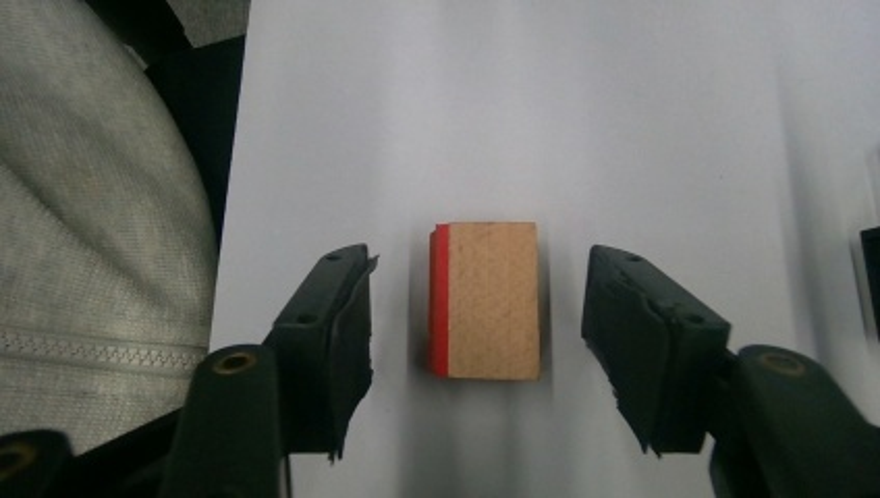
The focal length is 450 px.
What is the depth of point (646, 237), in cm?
11.5
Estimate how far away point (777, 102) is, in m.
0.118
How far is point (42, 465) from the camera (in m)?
0.049
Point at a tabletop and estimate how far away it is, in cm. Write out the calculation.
Location: (623, 125)
Endpoints: (223, 249), (849, 249)
Size in pixels = 849 - 223 = 626 px
True size ≈ 16.4 cm
Distance = focal length * true size / size in pixels = 450 * 16.4 / 626 = 11.8 cm
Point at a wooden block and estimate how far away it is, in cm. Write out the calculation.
Location: (484, 301)
Endpoints: (483, 223), (483, 378)
Size in pixels = 378 - 223 = 155 px
True size ≈ 3.5 cm
Distance = focal length * true size / size in pixels = 450 * 3.5 / 155 = 10.2 cm
